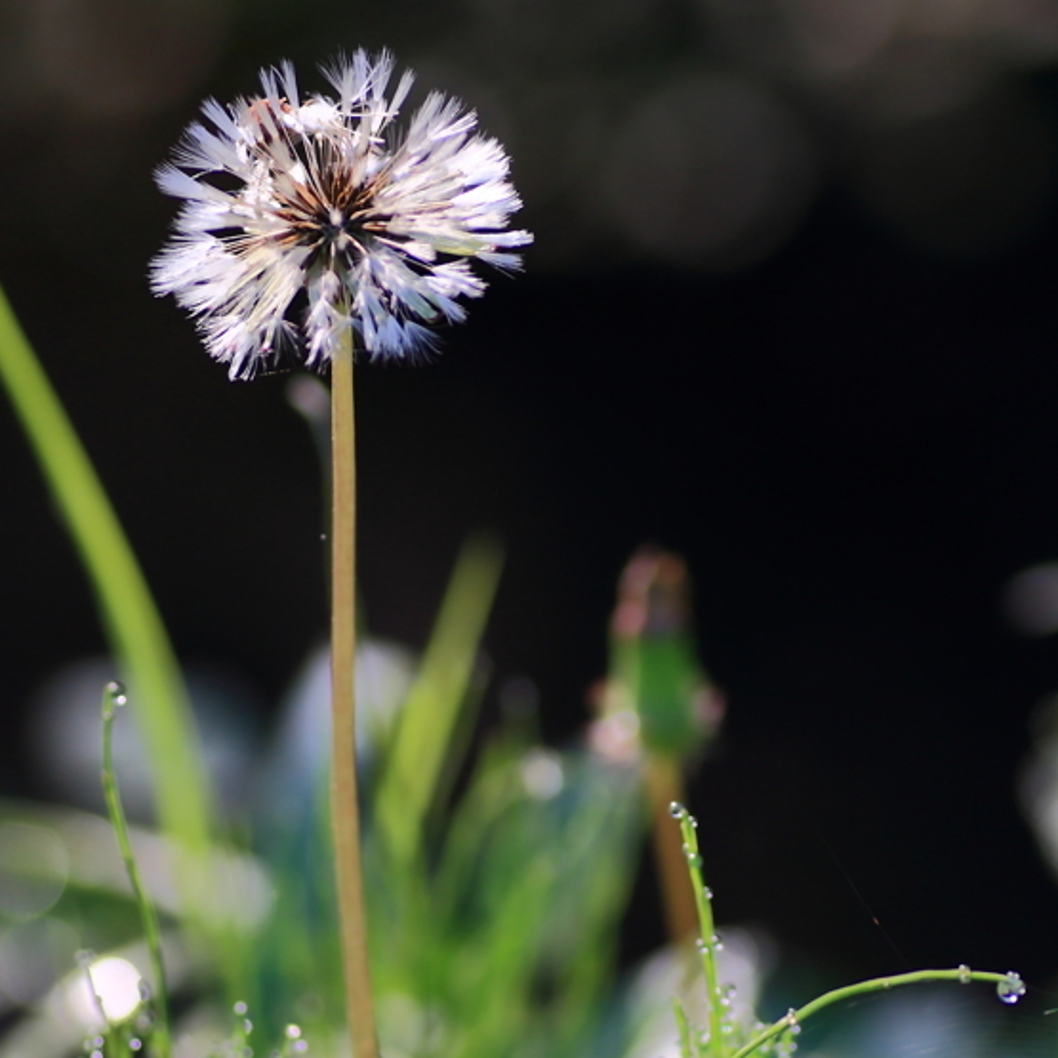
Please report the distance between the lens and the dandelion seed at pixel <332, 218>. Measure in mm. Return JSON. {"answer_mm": 270}
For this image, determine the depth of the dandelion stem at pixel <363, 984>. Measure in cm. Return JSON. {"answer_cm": 27.7}
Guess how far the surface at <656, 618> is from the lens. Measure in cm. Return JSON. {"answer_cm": 40.3}
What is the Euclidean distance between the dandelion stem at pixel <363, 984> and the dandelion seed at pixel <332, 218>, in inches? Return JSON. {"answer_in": 3.0}
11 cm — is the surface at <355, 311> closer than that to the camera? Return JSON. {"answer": false}
